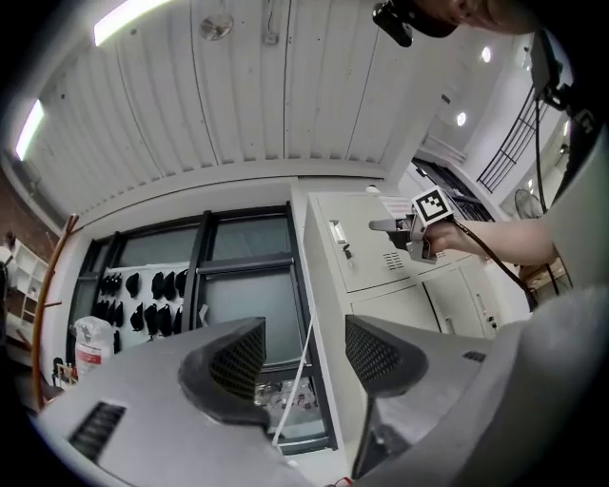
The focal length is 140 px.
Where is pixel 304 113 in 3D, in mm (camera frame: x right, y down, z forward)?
(-8, -1220, 1074)

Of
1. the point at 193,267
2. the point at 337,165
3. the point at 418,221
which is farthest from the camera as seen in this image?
the point at 337,165

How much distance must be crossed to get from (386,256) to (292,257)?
33.07 inches

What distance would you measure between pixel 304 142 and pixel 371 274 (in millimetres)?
1484

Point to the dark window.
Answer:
[248,296]

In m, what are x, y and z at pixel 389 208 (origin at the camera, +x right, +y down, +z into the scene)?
(0.401, -0.166, 0.614)

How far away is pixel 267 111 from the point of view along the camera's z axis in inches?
39.45

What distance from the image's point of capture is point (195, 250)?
3.771ft

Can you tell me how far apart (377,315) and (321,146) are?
64.42 inches

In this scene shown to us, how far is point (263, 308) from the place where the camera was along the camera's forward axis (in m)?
1.042

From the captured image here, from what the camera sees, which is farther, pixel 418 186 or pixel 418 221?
pixel 418 186

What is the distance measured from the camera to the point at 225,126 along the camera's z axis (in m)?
1.016

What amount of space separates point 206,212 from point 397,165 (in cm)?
226.3

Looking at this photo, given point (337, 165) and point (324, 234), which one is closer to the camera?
point (324, 234)

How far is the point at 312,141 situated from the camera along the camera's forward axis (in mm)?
1328

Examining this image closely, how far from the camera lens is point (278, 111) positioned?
3.344 feet

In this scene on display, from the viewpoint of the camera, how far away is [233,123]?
3.329 ft

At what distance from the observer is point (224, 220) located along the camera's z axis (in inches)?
62.10
